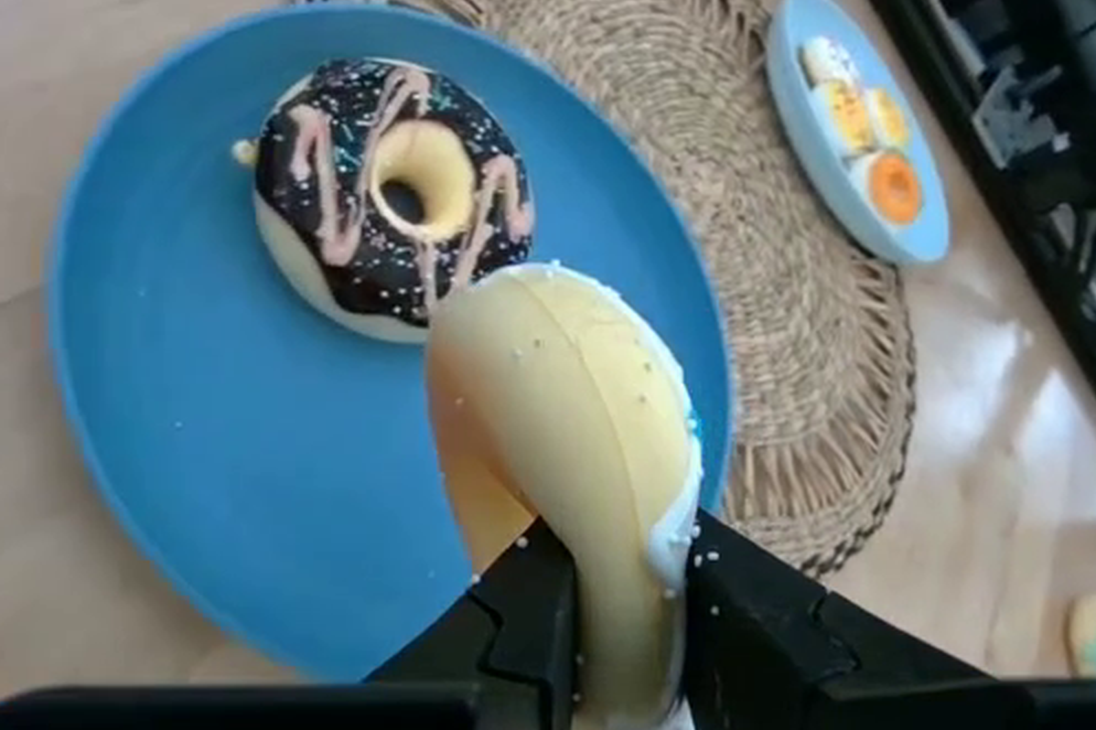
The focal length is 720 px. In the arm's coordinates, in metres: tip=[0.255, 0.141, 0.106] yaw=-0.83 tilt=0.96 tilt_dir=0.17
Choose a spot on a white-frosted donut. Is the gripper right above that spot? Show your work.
White-frosted donut: pixel (565, 424)
Where the gripper would land: (372, 594)
Offset right in the image ≈ -0.022 m (measured parallel to the ground, though from here the point appears right of the landing spot)
Offset up in the image ≈ 0.007 m
Image right, in the arm's axes = (cos(yaw), sin(yaw)) = (cos(-0.83), sin(-0.83)) = (0.675, -0.738)
Image up, in the arm's axes = (-sin(yaw), cos(yaw)) = (0.738, 0.675)
Move = offset right × image right + offset up × image up = -0.022 × (0.675, -0.738) + 0.007 × (0.738, 0.675) = (-0.010, 0.021) m
New position = tip + move = (0.255, 0.141) + (-0.010, 0.021) = (0.245, 0.162) m
Length of the move = √((-0.010)² + 0.021²) = 0.023 m
Lined up (within 0.02 m)? 0.023 ≥ 0.02, so no
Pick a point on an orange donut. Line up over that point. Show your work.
Orange donut: pixel (892, 181)
Where the gripper would land: (372, 594)
Offset right in the image ≈ 0.280 m
Offset up in the image ≈ 0.251 m
Image right, in the arm's axes = (cos(yaw), sin(yaw)) = (cos(-0.83), sin(-0.83)) = (0.675, -0.738)
Image up, in the arm's axes = (-sin(yaw), cos(yaw)) = (0.738, 0.675)
Move = offset right × image right + offset up × image up = 0.280 × (0.675, -0.738) + 0.251 × (0.738, 0.675) = (0.374, -0.037) m
New position = tip + move = (0.255, 0.141) + (0.374, -0.037) = (0.629, 0.104) m
Length of the move = √(0.374² + (-0.037)²) = 0.376 m
Lined up already (within 0.02 m)? 0.376 ≥ 0.02, so no
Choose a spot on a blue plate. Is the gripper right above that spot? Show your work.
Blue plate: pixel (245, 413)
Where the gripper would land: (372, 594)
Offset right in the image ≈ -0.036 m
Offset up in the image ≈ 0.041 m
Image right, in the arm's axes = (cos(yaw), sin(yaw)) = (cos(-0.83), sin(-0.83)) = (0.675, -0.738)
Image up, in the arm's axes = (-sin(yaw), cos(yaw)) = (0.738, 0.675)
Move = offset right × image right + offset up × image up = -0.036 × (0.675, -0.738) + 0.041 × (0.738, 0.675) = (0.006, 0.054) m
New position = tip + move = (0.255, 0.141) + (0.006, 0.054) = (0.261, 0.195) m
Length of the move = √(0.006² + 0.054²) = 0.054 m
Lined up (within 0.02 m)? 0.054 ≥ 0.02, so no
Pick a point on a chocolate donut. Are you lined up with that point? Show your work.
Chocolate donut: pixel (378, 126)
Where the gripper would land: (372, 594)
Offset right in the image ≈ -0.021 m
Offset up in the image ≈ 0.119 m
Image right, in the arm's axes = (cos(yaw), sin(yaw)) = (cos(-0.83), sin(-0.83)) = (0.675, -0.738)
Image up, in the arm's axes = (-sin(yaw), cos(yaw)) = (0.738, 0.675)
Move = offset right × image right + offset up × image up = -0.021 × (0.675, -0.738) + 0.119 × (0.738, 0.675) = (0.074, 0.096) m
New position = tip + move = (0.255, 0.141) + (0.074, 0.096) = (0.329, 0.237) m
Length of the move = √(0.074² + 0.096²) = 0.121 m
Lined up (within 0.02 m)? 0.121 ≥ 0.02, so no
